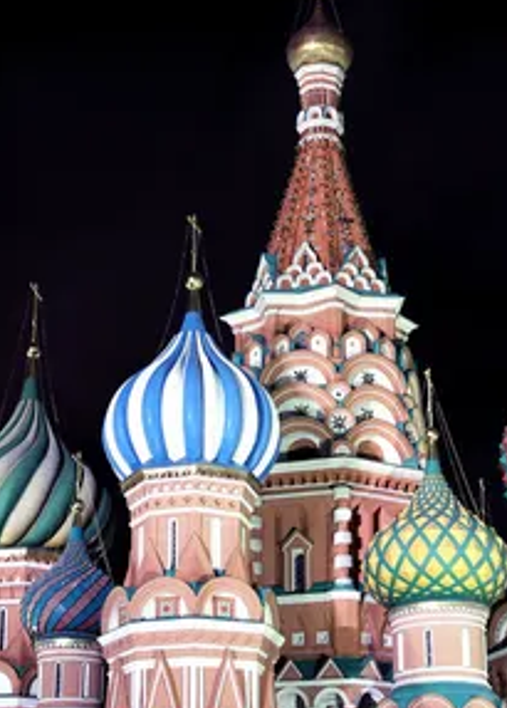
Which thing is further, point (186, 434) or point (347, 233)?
point (347, 233)

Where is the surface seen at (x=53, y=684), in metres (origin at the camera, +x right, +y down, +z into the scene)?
(-4.11, 6.78, 38.81)

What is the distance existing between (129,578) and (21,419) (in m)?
11.3

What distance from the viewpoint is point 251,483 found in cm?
3644

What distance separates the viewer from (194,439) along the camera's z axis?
35.7m

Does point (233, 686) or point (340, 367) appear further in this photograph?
point (340, 367)

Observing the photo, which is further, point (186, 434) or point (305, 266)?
point (305, 266)

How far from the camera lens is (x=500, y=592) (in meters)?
37.3

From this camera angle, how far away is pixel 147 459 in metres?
36.1

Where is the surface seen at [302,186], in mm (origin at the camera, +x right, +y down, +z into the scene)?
(1220, -4115, 46072)

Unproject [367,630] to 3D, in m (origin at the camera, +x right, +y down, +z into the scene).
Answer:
(2.43, 5.89, 40.15)

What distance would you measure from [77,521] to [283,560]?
4.72 meters

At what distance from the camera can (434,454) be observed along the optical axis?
38.5 metres

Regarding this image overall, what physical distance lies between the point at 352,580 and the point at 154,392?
711 centimetres

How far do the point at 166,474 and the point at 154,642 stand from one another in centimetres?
330

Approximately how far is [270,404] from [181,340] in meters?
2.17

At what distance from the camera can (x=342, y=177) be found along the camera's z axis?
46.3 metres

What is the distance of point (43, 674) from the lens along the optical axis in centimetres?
3912

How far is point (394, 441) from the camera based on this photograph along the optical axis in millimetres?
42175

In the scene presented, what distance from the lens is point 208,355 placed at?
120 feet

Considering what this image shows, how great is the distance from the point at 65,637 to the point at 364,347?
385 inches
